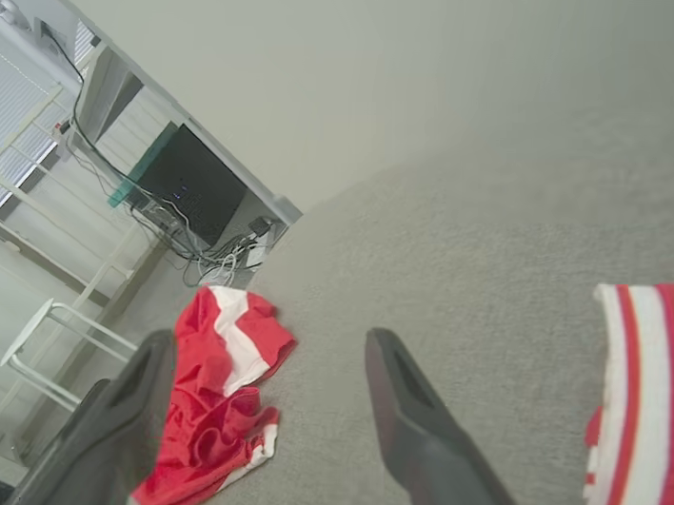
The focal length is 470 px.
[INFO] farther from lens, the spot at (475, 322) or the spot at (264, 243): spot at (264, 243)
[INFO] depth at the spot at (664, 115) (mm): 269
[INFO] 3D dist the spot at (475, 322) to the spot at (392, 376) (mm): 165
